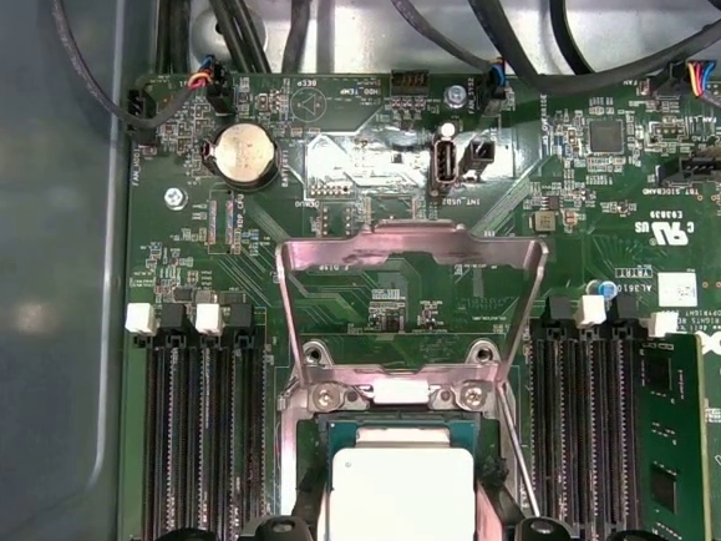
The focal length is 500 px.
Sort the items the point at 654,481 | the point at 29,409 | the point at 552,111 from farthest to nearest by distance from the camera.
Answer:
the point at 552,111 > the point at 654,481 > the point at 29,409

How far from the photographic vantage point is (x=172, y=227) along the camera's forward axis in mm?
167

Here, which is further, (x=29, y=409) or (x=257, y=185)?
(x=257, y=185)

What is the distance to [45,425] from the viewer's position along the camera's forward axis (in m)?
0.13

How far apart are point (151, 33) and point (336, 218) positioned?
4.02 inches

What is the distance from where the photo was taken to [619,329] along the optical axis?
0.15m

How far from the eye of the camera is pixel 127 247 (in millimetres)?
166

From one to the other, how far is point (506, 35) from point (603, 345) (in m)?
0.10

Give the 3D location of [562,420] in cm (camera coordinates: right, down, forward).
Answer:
(6.5, 4.9, 15.6)

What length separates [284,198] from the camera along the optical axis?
0.550 ft

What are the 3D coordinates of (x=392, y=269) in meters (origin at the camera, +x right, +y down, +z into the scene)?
(0.011, 0.000, 0.165)

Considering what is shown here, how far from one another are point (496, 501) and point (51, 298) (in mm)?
128

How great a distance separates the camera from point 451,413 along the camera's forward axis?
0.15m

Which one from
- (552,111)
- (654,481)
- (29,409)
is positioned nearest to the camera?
(29,409)

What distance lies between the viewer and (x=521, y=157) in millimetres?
168

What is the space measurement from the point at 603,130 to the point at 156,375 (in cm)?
17.0

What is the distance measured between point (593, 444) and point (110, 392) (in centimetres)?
15.5

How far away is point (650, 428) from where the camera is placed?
147 millimetres

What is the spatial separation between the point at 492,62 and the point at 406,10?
3.9 centimetres

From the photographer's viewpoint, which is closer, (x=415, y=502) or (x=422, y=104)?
(x=415, y=502)

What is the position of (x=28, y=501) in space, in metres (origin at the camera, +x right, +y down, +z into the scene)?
(-0.082, 0.057, 0.121)

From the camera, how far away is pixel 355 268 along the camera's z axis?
6.50 inches

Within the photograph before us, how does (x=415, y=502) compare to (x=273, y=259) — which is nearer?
(x=415, y=502)
